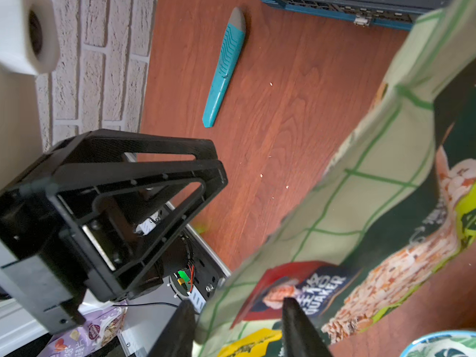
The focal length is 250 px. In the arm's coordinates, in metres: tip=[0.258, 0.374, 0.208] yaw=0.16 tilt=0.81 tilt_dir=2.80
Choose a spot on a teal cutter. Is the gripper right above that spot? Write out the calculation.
Teal cutter: pixel (234, 35)
Spot straight below the gripper: (242, 314)
Error right in the picture ~ -0.179 m
Error up in the picture ~ 0.196 m
Picture right, in the arm's axes = (cos(yaw), sin(yaw)) = (cos(0.16), sin(0.16)) = (0.987, 0.159)
Picture up, in the arm's axes = (-sin(yaw), cos(yaw)) = (-0.159, 0.987)
Move = error right * picture right + error up * picture up = -0.179 * (0.987, 0.159) + 0.196 * (-0.159, 0.987) = (-0.208, 0.165) m
New position = tip + move = (0.258, 0.374) + (-0.208, 0.165) = (0.050, 0.539) m
Length of the move = sqrt((-0.208)**2 + 0.165**2) = 0.265 m
Lined up (within 0.02 m)? 0.265 >= 0.02, so no
